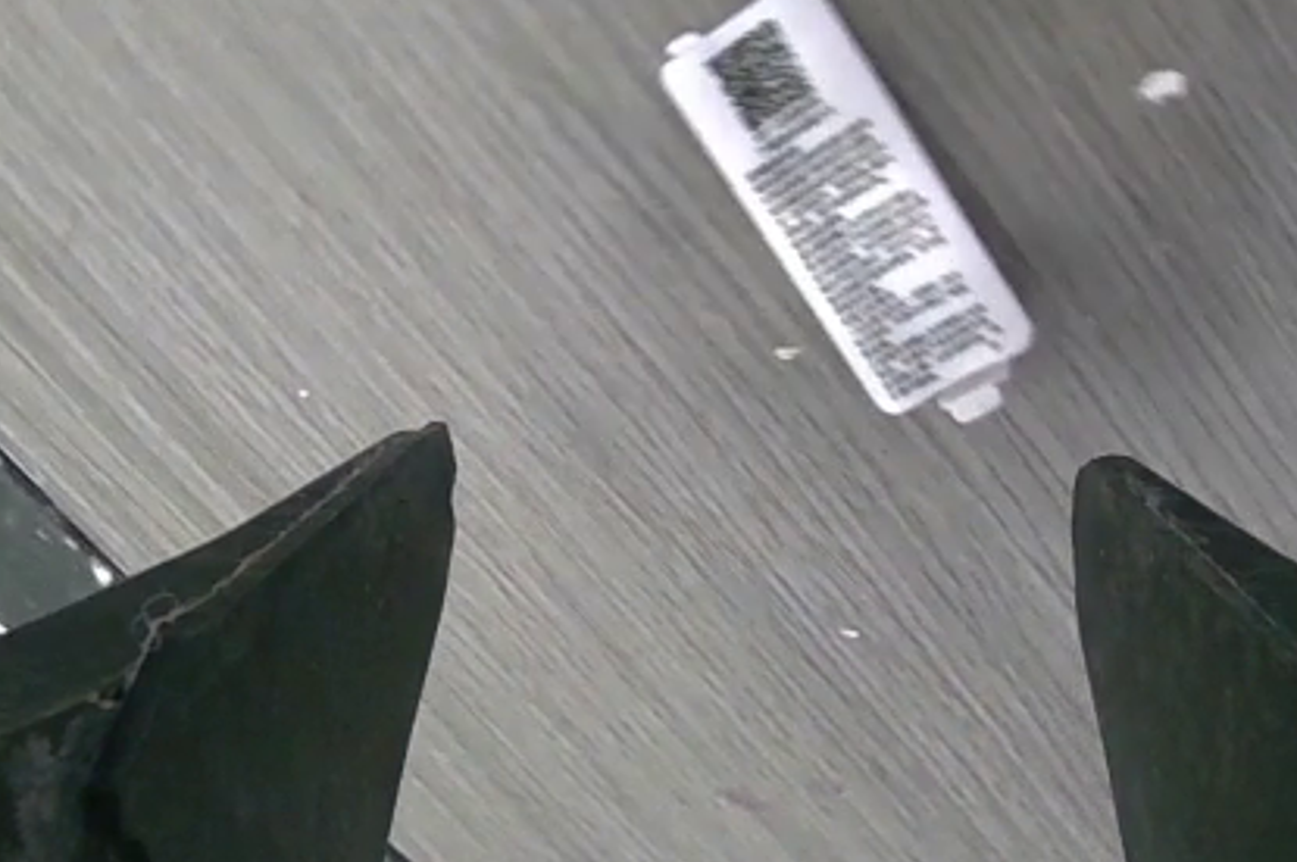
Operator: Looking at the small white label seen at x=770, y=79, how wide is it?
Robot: 2.3 centimeters wide.
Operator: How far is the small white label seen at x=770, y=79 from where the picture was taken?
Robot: Depth: 17.3 centimeters.
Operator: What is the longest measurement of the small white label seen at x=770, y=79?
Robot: Best guess, 6.3 centimeters.
